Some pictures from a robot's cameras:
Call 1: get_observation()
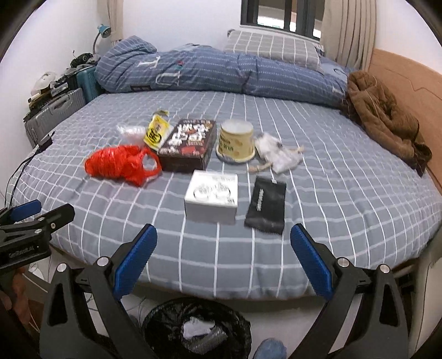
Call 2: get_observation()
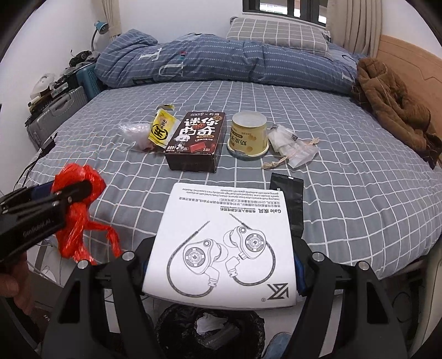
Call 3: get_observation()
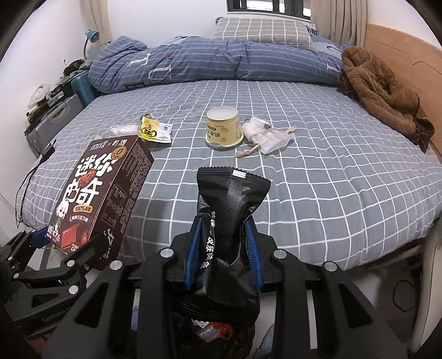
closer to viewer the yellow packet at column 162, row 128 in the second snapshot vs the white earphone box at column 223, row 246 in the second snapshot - the white earphone box
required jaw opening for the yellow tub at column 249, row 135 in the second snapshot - 0.069 m
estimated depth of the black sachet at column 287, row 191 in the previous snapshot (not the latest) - 0.263 m
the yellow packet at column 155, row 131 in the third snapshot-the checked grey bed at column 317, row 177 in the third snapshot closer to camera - the checked grey bed
